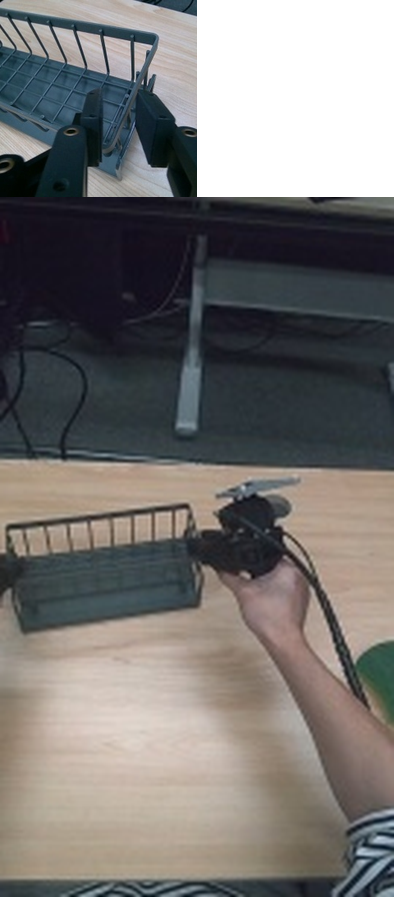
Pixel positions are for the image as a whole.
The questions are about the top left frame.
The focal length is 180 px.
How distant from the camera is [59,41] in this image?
11.68 inches

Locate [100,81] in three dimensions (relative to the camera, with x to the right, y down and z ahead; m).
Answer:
(0.003, -0.020, 0.214)

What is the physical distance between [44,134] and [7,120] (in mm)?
58

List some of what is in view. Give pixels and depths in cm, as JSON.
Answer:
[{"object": "basket", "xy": [34, 86], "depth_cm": 23.0}]

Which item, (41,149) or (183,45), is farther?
(183,45)

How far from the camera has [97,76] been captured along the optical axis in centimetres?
22.0

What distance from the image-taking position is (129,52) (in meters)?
0.259

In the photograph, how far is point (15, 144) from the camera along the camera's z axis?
0.214 meters

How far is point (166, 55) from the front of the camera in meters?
0.244

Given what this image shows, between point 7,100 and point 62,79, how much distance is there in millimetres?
73

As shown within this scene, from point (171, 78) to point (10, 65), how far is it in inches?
8.65

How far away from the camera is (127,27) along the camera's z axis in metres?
0.287

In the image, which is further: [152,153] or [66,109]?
[66,109]

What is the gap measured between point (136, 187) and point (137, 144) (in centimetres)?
4.2

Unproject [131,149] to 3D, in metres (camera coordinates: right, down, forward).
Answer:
(0.035, 0.053, 0.188)

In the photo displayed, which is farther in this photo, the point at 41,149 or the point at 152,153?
the point at 41,149

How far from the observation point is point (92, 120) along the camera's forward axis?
0.076 metres

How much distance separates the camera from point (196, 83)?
8.45 inches
